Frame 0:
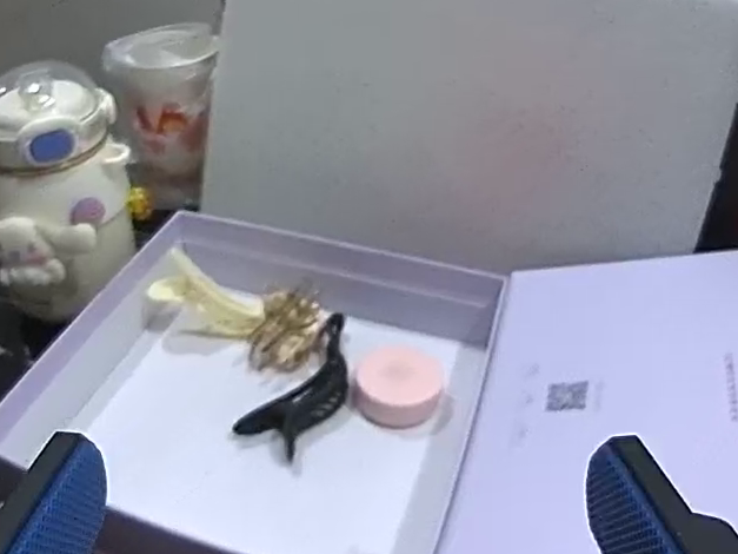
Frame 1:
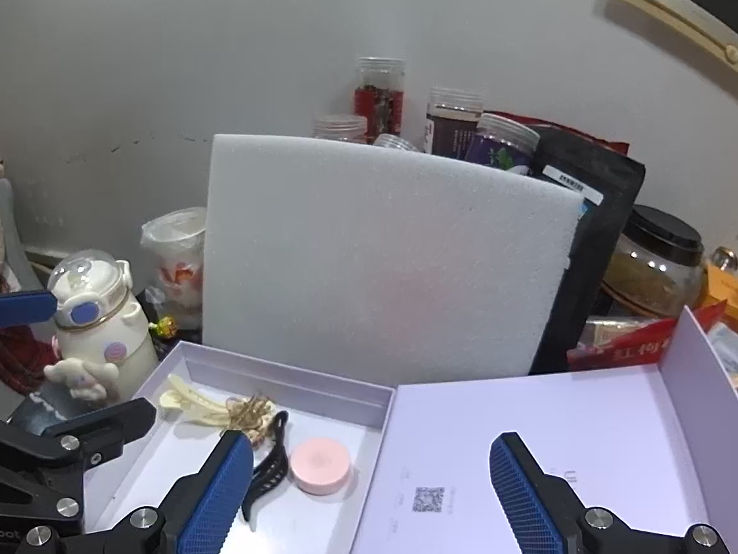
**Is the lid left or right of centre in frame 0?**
left

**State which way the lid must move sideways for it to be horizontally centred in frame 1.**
left

